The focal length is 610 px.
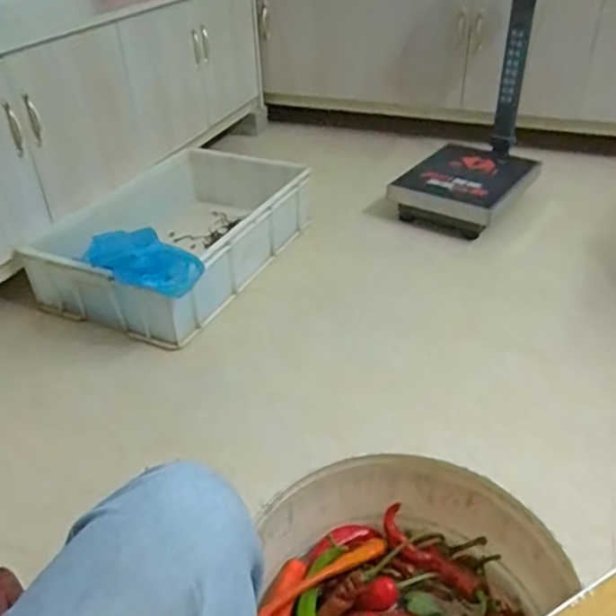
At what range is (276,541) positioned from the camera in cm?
62.6

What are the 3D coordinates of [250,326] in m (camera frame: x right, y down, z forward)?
(-0.131, 0.042, 1.374)

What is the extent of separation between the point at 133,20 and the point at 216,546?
61.32 inches

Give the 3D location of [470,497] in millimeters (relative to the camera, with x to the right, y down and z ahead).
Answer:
(170, 198, 635)

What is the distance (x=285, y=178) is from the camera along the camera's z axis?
175.1cm

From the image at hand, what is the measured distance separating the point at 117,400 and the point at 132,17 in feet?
3.249

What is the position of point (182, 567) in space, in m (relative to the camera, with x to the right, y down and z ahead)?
(-0.075, 0.155, 0.362)

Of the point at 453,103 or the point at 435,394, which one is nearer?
the point at 435,394

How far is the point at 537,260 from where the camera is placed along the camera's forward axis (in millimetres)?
1652

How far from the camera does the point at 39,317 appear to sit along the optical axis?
154.7cm

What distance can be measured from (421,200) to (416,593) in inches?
48.78

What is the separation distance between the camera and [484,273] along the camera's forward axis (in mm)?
1668

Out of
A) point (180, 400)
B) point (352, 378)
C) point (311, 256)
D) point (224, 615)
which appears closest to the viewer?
point (224, 615)

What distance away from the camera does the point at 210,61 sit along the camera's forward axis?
1929 millimetres

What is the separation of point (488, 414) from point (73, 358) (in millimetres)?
981

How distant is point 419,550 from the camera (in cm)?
66.3

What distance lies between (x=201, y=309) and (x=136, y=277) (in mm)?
194

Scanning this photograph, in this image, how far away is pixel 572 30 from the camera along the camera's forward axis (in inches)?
75.43

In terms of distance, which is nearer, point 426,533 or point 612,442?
point 426,533

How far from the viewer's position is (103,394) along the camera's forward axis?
134.7cm

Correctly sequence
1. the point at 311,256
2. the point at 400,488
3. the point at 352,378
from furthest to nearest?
the point at 311,256 → the point at 352,378 → the point at 400,488

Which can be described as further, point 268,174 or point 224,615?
point 268,174

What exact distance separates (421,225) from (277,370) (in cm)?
74.5
